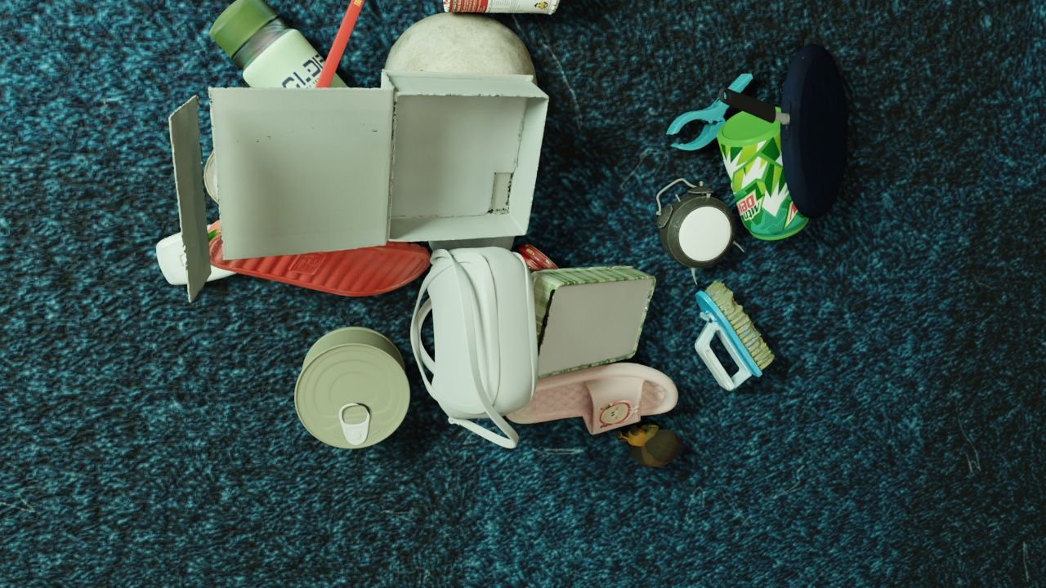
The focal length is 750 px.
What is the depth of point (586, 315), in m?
0.845
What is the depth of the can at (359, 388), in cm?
88.1
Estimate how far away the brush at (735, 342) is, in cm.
96.7
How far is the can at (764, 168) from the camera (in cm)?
89.3
